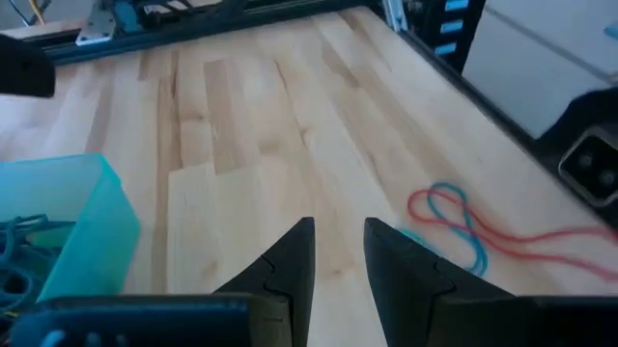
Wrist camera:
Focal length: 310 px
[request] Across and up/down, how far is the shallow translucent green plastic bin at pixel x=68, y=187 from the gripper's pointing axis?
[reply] Move 19.3 cm left and 3.1 cm down.
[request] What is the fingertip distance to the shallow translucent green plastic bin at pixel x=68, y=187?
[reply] It's 22.8 cm.
